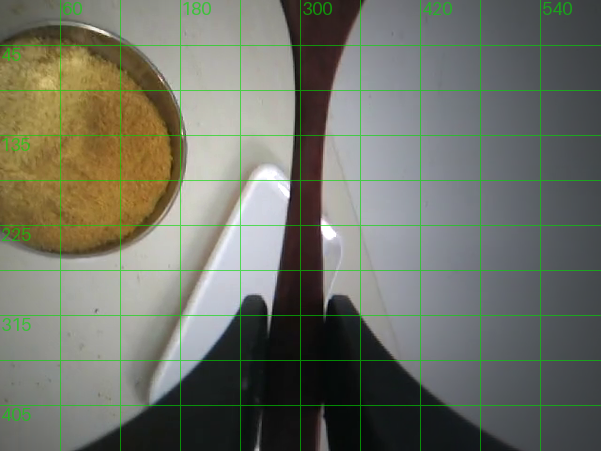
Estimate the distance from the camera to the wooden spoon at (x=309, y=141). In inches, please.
~4.3 inches

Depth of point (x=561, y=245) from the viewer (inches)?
~19.3 inches

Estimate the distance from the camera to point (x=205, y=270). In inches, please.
~16.7 inches

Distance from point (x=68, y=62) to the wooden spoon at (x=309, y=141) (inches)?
~9.2 inches

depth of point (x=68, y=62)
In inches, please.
~11.1 inches

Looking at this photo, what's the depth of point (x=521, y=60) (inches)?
~16.5 inches

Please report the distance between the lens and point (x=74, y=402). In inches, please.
~13.4 inches

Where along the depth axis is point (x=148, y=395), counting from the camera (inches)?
~15.1 inches

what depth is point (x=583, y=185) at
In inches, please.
~17.5 inches

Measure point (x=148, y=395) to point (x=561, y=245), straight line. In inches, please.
~16.8 inches

